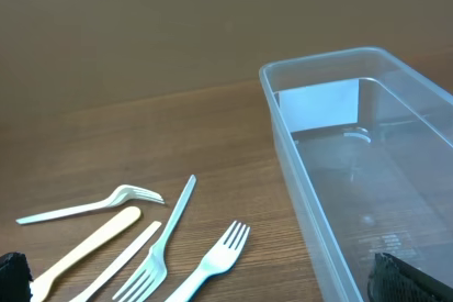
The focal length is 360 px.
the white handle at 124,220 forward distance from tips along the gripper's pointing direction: 22.3 centimeters.
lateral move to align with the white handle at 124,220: Left by 7.8 centimeters.
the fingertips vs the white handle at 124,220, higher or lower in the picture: Lower.
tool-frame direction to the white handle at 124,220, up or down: Down.
